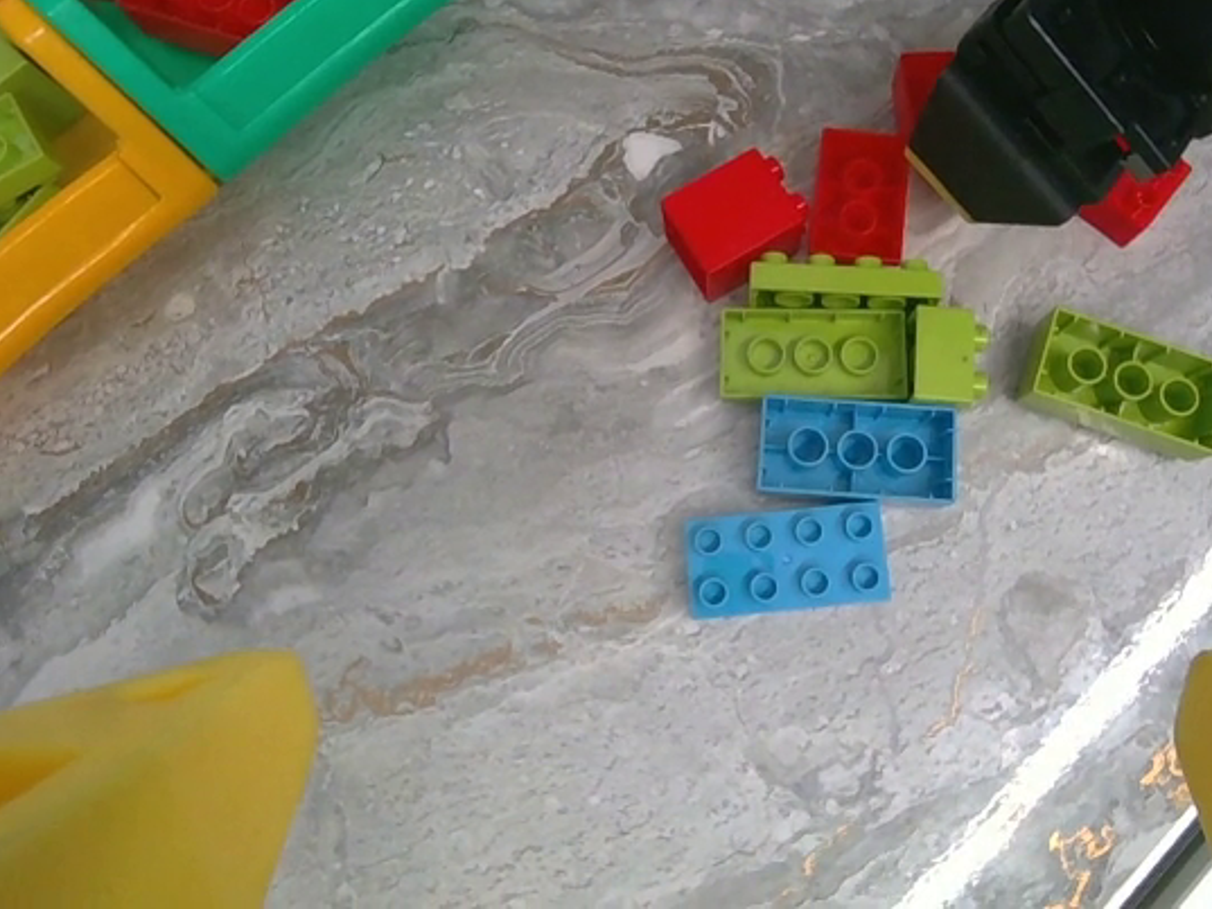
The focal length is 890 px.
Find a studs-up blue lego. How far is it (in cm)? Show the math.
Position in the image: (818, 558)
Edges: (689, 570), (883, 550)
Size in the image = √((883 - 689)² + (570 - 550)²) = 195 px
Physical size ≈ 6.2 cm
Depth = focal length × physical size / size in the image = 890 × 6.2 / 195 = 28.3 cm
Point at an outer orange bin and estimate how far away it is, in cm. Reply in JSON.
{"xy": [129, 186], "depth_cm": 28.8}
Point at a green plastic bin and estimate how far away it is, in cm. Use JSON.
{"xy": [226, 109], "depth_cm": 29.4}
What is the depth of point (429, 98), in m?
0.34
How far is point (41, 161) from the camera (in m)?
0.29
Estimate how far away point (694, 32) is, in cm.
34.8
